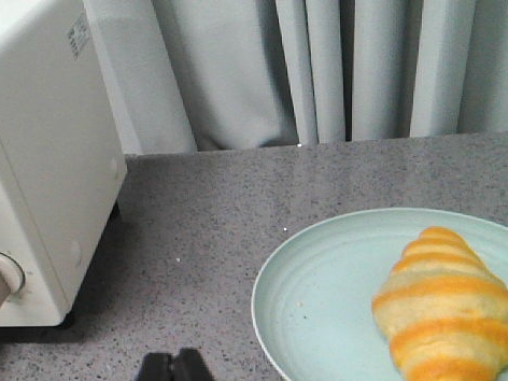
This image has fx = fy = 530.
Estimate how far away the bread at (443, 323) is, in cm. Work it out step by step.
Physical span: about 7.8 cm
Opposite edges: (396, 368), (495, 276)
Span in the image = sqrt((495 - 396)^2 + (368 - 276)^2) = 135 px
Distance = focal length * physical span / span in the image = 530 * 7.8 / 135 = 30.6 cm
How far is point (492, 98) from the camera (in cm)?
52.3
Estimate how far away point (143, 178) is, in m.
0.566
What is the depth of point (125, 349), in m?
0.376
